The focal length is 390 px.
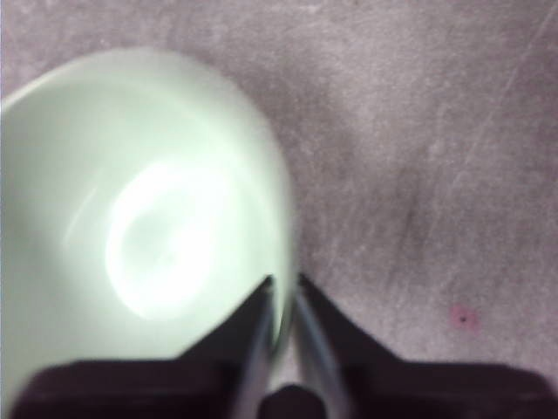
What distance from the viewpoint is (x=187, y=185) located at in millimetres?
178

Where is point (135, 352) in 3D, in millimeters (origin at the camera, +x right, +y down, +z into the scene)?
(-66, 63, 173)

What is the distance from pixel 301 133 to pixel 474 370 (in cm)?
13.8

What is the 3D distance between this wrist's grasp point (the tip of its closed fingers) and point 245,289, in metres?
0.04

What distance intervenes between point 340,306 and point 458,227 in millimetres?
58

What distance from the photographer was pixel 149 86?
0.17m

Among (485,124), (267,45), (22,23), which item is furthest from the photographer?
(22,23)

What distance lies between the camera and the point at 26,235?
0.17m

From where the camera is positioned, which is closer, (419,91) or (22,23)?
(419,91)

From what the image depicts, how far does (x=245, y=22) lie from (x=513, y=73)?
4.90 inches

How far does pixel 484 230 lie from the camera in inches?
6.17

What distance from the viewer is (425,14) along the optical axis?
174mm

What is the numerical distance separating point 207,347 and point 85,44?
0.676 ft

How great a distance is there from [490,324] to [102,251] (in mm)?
169

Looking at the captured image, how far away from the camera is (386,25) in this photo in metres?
0.18

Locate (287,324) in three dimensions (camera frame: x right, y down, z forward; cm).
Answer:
(0.0, 3.6, 12.1)

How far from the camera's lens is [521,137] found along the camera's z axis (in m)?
0.16

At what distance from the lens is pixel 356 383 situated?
2.42 inches

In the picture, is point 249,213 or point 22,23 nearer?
point 249,213

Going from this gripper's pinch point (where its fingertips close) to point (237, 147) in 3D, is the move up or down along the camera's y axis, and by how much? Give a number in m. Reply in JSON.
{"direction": "up", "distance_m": 0.053}

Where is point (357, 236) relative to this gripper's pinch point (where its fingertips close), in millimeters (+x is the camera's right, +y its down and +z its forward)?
(31, -14, 35)

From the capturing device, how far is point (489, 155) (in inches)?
6.29

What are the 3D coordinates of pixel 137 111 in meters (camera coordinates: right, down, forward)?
(-0.063, -0.041, 0.168)

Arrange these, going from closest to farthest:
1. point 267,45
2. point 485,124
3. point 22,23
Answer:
1. point 485,124
2. point 267,45
3. point 22,23

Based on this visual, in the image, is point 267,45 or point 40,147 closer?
point 40,147

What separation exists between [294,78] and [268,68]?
0.01 metres

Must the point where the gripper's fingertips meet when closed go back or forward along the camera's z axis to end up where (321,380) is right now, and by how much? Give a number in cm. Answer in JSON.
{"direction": "back", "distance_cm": 4.9}
